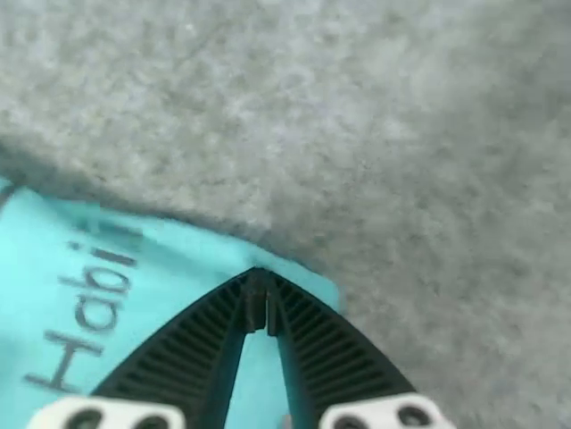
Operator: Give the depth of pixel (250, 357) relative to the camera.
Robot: 133 millimetres
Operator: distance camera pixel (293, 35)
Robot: 110 millimetres
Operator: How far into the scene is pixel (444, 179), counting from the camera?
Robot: 126 millimetres
